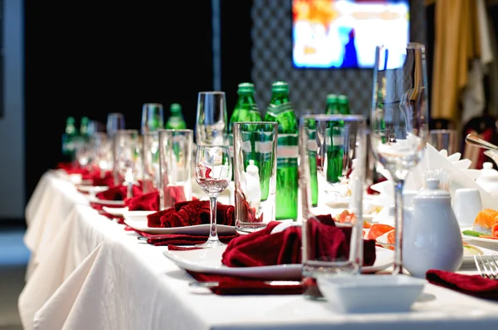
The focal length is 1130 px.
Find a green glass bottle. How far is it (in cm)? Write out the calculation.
Location: (285, 150)
Edge pixels: (280, 81), (288, 218)
Span in pixels = √((288 - 280)² + (218 - 81)²) = 137 px
Physical span ≈ 21.2 cm
Distance = focal length × physical span / span in pixels = 1130 × 21.2 / 137 = 174.9 cm
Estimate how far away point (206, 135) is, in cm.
220.2
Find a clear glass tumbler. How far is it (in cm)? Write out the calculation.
Location: (255, 174)
Edge pixels: (252, 231), (256, 121)
Span in pixels = √((256 - 252)² + (231 - 121)²) = 110 px
Physical span ≈ 14.6 cm
Distance = focal length × physical span / span in pixels = 1130 × 14.6 / 110 = 150.0 cm
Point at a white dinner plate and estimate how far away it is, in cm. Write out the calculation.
Location: (254, 273)
Edge pixels: (163, 253), (388, 266)
Span in pixels = √((388 - 163)² + (266 - 253)²) = 225 px
Physical span ≈ 24.3 cm
Distance = focal length × physical span / span in pixels = 1130 × 24.3 / 225 = 122.0 cm
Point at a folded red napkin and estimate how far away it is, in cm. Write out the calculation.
Location: (291, 244)
Edge pixels: (223, 253), (373, 239)
Span in pixels = √((373 - 223)² + (253 - 239)²) = 151 px
Physical span ≈ 16.2 cm
Distance = focal length × physical span / span in pixels = 1130 × 16.2 / 151 = 121.2 cm
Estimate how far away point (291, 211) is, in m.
1.730
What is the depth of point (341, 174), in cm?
127.6
